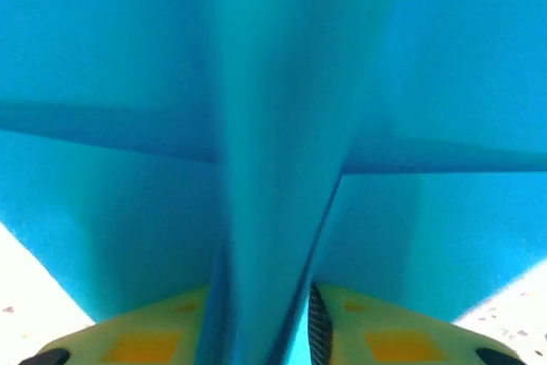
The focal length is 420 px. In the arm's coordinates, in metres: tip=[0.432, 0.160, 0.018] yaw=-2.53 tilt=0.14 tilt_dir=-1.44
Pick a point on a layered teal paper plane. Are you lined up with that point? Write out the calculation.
Layered teal paper plane: pixel (253, 95)
Going straight down, the gripper lands at: (269, 304)
Offset right in the image ≈ -0.002 m
Offset up in the image ≈ 0.047 m
Image right, in the arm's axes = (cos(yaw), sin(yaw)) = (cos(-2.53), sin(-2.53)) = (-0.819, -0.574)
Image up, in the arm's axes = (-sin(yaw), cos(yaw)) = (0.574, -0.819)
Move = offset right × image right + offset up × image up = -0.002 × (-0.819, -0.574) + 0.047 × (0.574, -0.819) = (0.029, -0.037) m
Goal = tip + move = (0.432, 0.160) + (0.029, -0.037) = (0.461, 0.123) m
Length of the move = √(0.029² + (-0.037)²) = 0.047 m
Lined up (within 0.02 m)? 0.047 ≥ 0.02, so no
